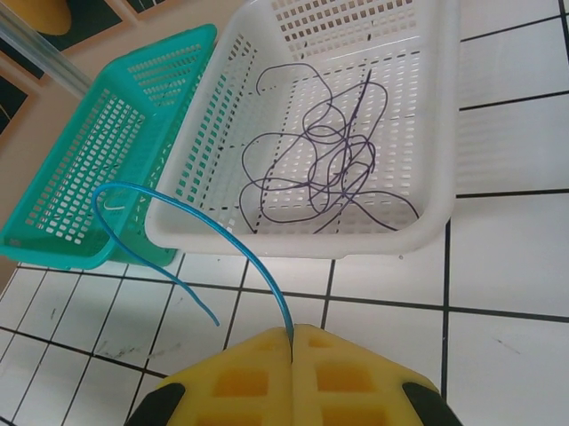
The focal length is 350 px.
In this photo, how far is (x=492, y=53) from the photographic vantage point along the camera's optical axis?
360 millimetres

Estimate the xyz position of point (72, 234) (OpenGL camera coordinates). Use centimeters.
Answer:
(-32.1, -2.7, -52.7)

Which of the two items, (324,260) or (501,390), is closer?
(501,390)

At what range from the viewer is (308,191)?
15.08 inches

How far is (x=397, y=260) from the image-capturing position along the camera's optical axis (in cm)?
30.7

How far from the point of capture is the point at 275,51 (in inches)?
18.73

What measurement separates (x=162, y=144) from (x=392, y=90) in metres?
0.26

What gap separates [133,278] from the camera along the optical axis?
46.1 cm

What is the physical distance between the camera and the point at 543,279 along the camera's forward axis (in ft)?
0.82

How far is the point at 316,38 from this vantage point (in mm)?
460

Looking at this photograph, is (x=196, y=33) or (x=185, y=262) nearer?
(x=185, y=262)

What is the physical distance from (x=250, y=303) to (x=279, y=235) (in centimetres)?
13.8

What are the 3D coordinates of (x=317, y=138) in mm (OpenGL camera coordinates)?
(40, 93, -415)

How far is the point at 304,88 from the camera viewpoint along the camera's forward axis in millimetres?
472

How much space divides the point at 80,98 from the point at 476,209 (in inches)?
34.11

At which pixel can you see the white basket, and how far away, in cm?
[427, 223], 19.9 cm

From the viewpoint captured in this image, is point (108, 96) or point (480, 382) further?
point (108, 96)

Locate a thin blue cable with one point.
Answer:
(183, 207)

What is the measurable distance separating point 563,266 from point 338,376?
10.20 inches
